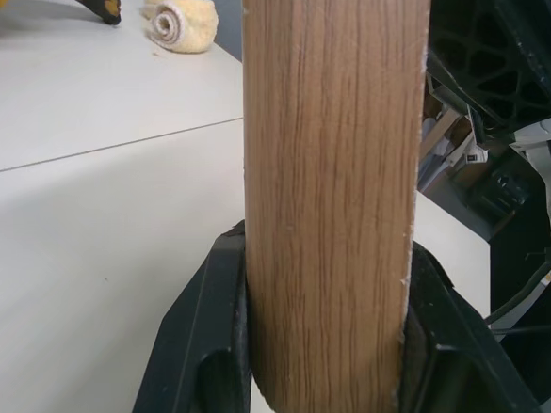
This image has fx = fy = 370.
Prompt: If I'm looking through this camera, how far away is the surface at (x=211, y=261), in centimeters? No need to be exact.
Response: approx. 8 centimeters

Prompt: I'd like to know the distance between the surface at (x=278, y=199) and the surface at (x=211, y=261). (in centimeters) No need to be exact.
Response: approx. 2 centimeters

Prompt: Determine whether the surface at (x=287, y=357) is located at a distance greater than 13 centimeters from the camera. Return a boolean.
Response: false

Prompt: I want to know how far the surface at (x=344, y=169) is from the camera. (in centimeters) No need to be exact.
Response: approx. 6 centimeters

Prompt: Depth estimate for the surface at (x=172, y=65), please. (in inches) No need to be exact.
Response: approx. 21 inches

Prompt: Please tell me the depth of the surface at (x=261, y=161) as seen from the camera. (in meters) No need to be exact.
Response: approx. 0.07 meters

